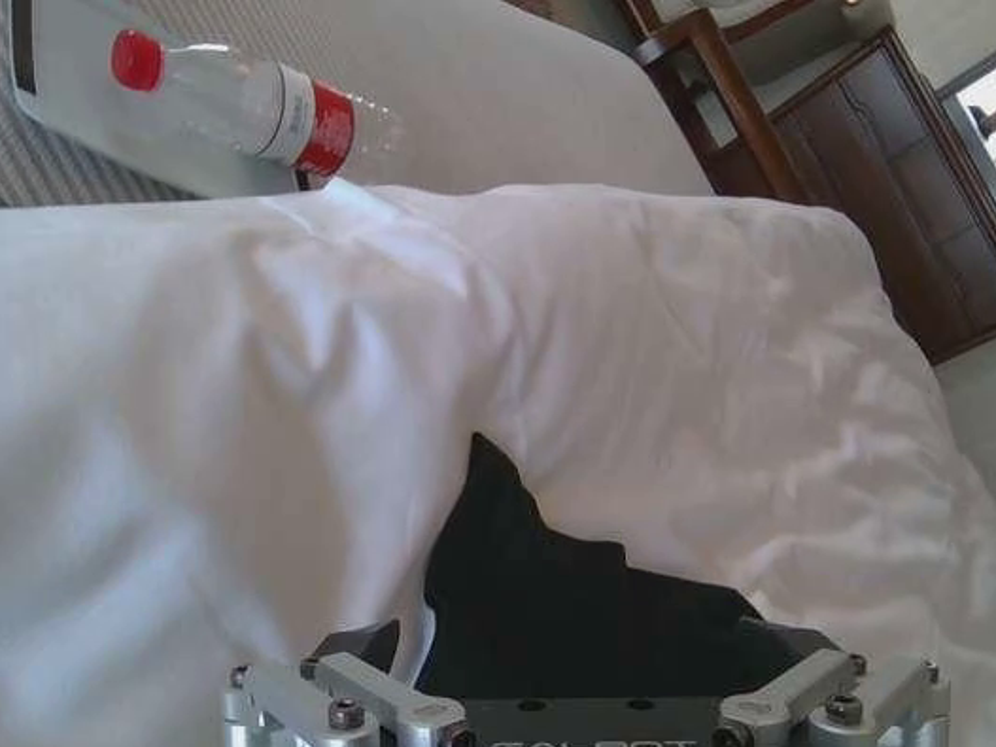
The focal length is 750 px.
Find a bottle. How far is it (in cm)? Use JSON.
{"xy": [265, 108], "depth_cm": 49.1}
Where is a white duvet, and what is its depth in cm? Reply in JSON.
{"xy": [201, 415], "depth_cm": 19.6}
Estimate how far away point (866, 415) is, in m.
0.904
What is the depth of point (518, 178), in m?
0.846
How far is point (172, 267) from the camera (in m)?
0.206
